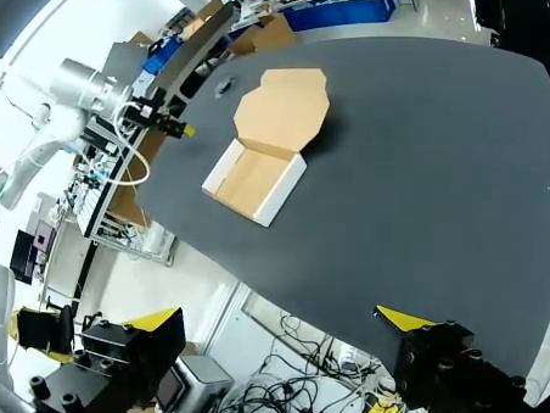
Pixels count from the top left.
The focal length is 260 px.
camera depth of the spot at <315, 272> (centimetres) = 38.6
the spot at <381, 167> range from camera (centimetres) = 39.9
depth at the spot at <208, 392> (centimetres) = 91.6
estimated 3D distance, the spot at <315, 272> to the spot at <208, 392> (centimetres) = 98.5
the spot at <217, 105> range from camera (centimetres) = 81.7
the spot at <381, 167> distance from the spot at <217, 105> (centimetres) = 62.7
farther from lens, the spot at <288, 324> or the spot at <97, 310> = spot at <97, 310>
